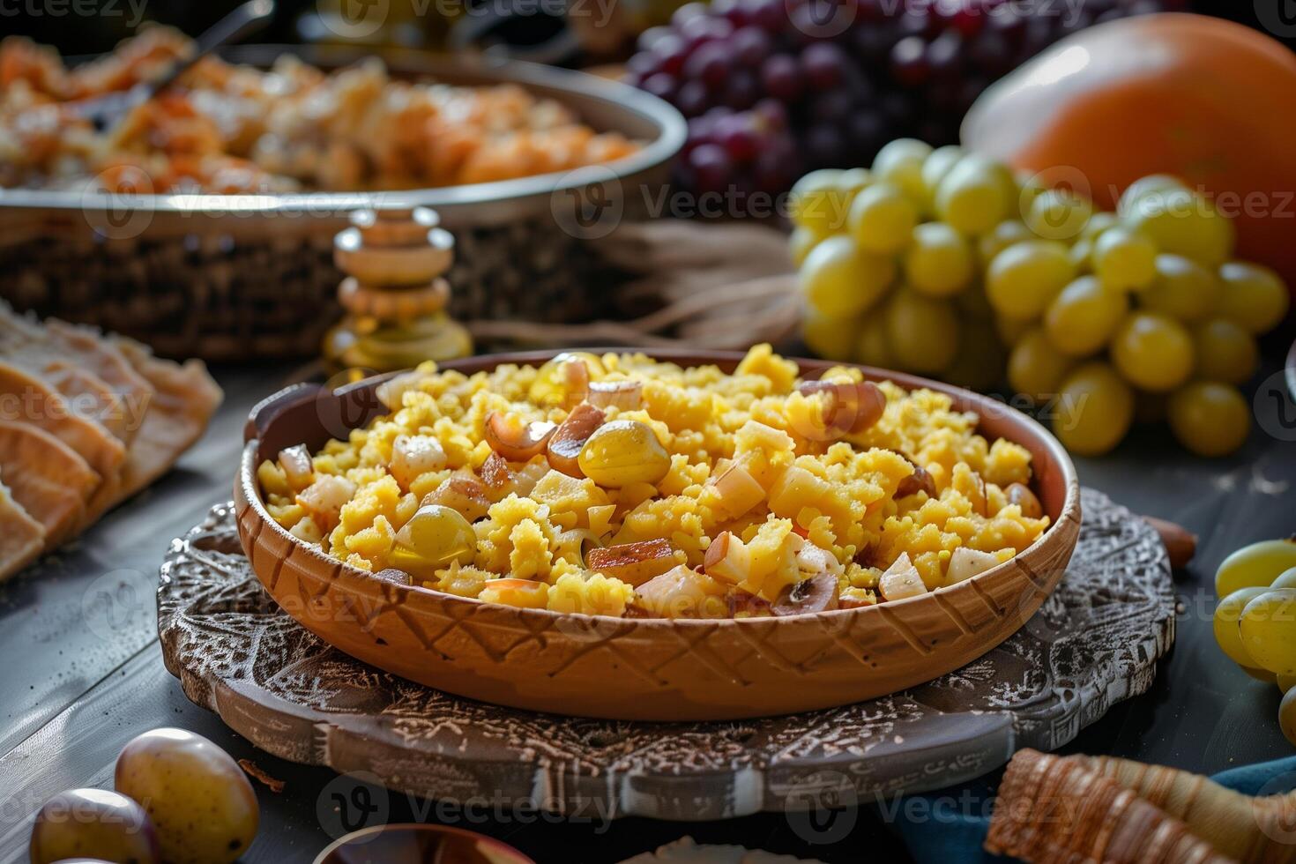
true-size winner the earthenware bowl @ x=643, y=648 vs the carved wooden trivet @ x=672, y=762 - the carved wooden trivet
